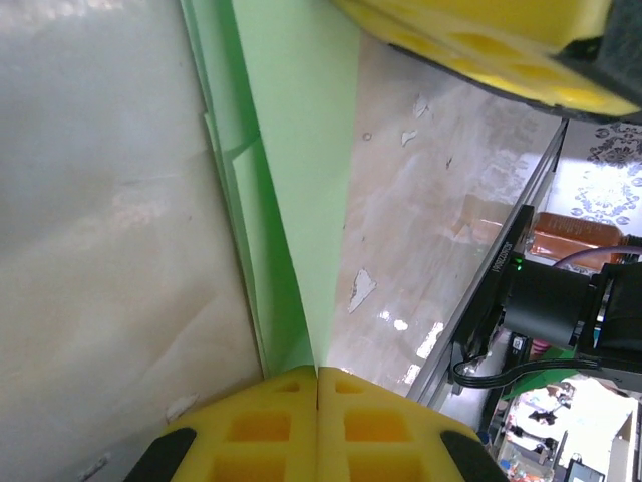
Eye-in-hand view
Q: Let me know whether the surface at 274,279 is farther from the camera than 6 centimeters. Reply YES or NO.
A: YES
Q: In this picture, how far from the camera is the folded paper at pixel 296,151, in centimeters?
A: It's about 6.8 centimeters away.
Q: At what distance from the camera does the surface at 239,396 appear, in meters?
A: 0.076 meters from the camera.
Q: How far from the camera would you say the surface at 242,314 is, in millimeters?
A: 76 millimeters or so.
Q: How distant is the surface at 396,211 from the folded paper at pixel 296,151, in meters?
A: 0.064 meters
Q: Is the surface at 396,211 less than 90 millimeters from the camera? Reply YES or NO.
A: NO
